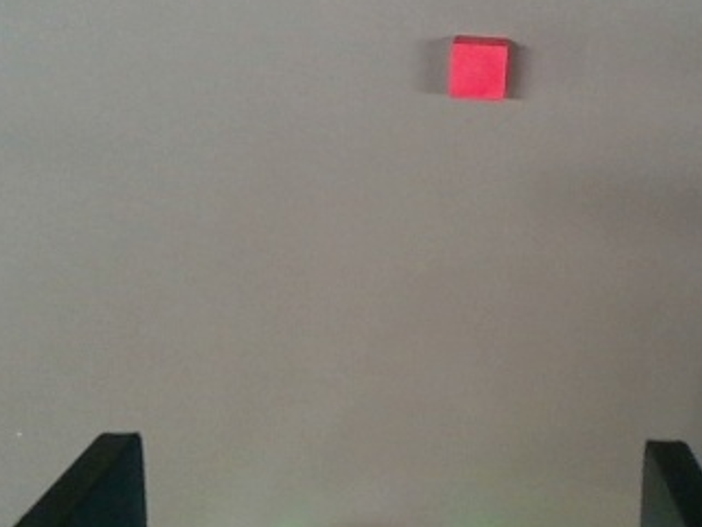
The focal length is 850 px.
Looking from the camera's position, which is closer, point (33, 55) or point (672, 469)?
point (672, 469)

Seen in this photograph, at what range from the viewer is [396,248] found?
605 millimetres

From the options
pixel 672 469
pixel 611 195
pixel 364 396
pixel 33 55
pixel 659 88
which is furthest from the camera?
pixel 364 396

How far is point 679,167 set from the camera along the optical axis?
542mm

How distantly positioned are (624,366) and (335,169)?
0.251 metres

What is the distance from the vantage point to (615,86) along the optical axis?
20.86 inches

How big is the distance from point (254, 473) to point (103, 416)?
12.8 centimetres

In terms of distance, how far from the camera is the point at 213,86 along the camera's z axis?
0.585 metres

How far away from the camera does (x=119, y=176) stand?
625mm

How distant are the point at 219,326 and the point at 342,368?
0.097 m

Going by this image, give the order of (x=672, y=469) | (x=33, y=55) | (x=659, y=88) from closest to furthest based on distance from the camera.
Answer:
(x=672, y=469), (x=659, y=88), (x=33, y=55)

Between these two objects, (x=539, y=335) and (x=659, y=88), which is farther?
(x=539, y=335)

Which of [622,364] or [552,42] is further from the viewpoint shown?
[622,364]

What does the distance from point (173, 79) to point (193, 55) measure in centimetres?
2.3

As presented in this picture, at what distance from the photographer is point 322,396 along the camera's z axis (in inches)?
26.17

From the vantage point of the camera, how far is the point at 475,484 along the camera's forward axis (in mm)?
670

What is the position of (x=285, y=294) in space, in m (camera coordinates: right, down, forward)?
(-0.047, 0.021, 0.637)

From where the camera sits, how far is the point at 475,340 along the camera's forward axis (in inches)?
24.46

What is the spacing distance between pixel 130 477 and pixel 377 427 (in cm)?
52.2

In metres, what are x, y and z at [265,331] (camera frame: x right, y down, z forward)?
(-0.062, 0.049, 0.652)

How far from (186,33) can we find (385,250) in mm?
202

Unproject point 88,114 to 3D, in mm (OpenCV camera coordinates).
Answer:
(-183, -106, 611)

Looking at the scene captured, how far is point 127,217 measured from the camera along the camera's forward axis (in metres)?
0.637
